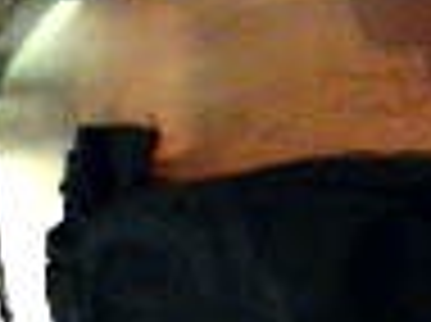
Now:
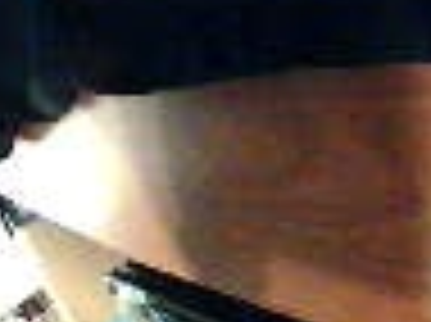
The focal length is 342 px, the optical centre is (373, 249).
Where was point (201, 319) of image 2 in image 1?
out of view
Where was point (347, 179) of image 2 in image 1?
out of view
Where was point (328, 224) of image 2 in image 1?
out of view
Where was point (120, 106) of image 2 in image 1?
out of view
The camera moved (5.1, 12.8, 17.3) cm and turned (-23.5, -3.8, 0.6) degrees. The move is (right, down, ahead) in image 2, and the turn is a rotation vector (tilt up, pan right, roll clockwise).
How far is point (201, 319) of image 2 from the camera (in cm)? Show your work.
Match in image 1: out of view, so can't triangulate
Depth ~ 37.6 cm
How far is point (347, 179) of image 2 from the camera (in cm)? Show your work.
Match in image 1: out of view, so can't triangulate
Depth ~ 12.8 cm
